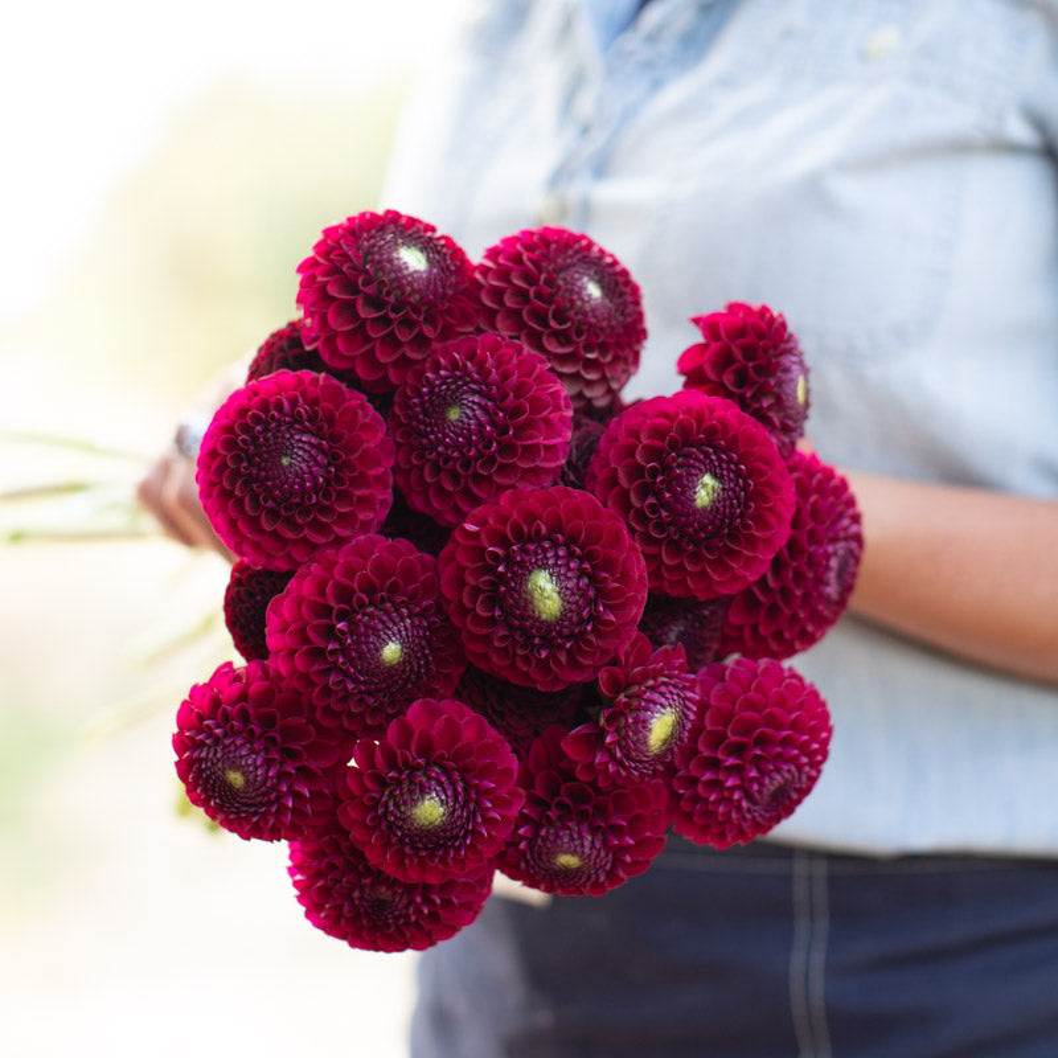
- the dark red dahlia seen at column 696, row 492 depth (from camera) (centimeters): 66.0
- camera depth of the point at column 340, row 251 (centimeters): 68.2
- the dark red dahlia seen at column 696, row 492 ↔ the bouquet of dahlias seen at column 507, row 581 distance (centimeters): 8.0
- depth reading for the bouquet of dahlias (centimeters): 63.7
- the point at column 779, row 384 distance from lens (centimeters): 70.2
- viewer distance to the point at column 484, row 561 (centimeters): 64.2
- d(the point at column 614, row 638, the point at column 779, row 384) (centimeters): 13.2
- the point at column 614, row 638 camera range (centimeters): 64.2
